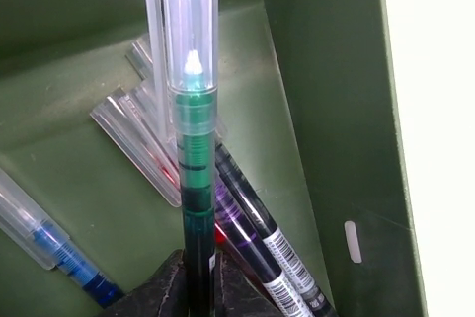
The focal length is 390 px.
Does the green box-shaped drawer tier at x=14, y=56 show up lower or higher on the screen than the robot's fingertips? higher
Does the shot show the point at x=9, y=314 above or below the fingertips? below
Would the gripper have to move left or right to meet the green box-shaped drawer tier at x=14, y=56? left
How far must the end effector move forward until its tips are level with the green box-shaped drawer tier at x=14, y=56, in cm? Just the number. 3.0
